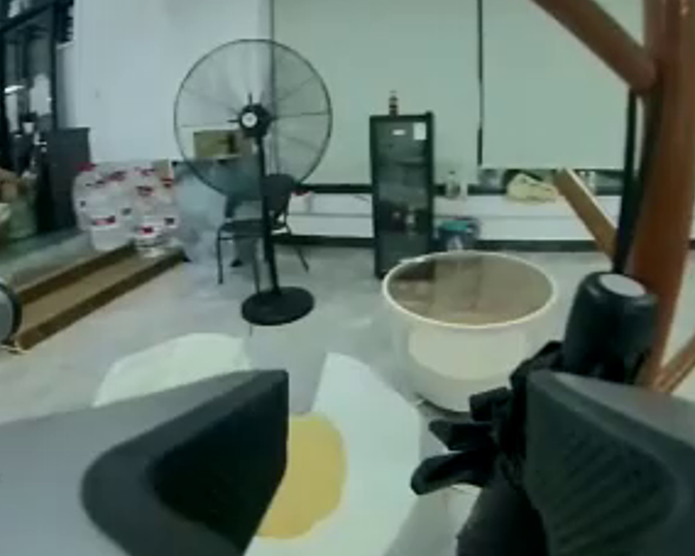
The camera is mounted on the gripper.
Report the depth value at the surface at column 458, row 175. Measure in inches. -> 105.4 inches
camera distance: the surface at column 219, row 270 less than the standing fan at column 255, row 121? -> no
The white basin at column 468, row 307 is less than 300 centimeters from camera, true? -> yes
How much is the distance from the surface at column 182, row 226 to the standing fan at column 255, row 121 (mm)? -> 1463 millimeters
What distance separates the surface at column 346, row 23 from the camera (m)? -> 2.491 meters
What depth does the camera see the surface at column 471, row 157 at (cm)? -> 264.7 centimeters
